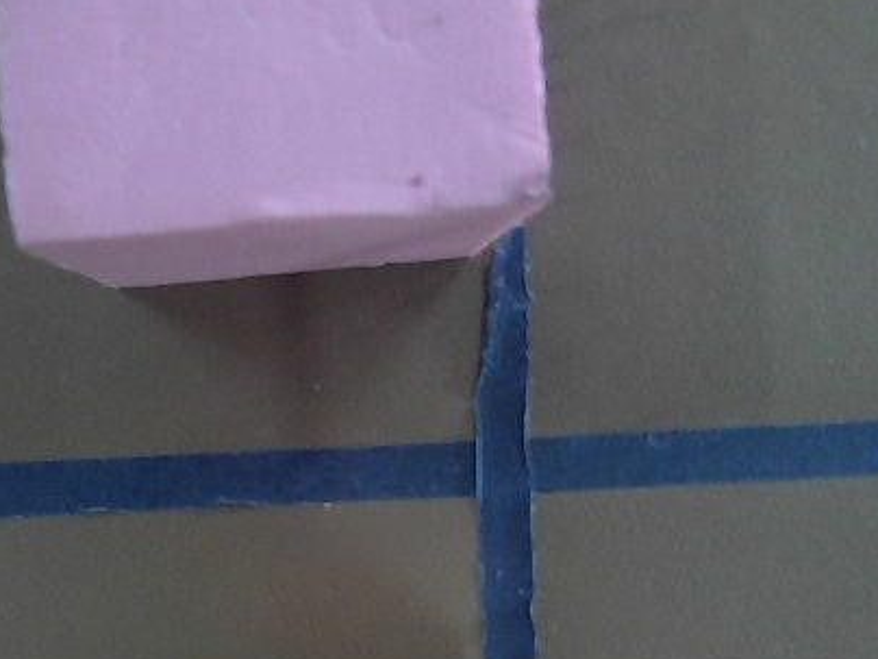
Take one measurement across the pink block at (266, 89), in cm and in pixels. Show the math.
Real span ≈ 6.1 cm
Endpoints: (1, 109), (539, 69)
Span in the image = √((539 − 1)² + (109 − 69)²) = 539 px
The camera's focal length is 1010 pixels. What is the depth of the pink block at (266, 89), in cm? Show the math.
Depth = focal length × real span / span in the image = 1010 × 6.1 / 539 = 11.4 cm
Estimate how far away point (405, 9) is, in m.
0.114
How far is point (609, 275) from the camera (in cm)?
17.4
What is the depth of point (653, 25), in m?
0.172
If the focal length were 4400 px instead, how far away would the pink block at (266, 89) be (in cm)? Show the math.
Depth = focal length × real span / span in the image = 4400 × 6.1 / 539 = 49.8 cm
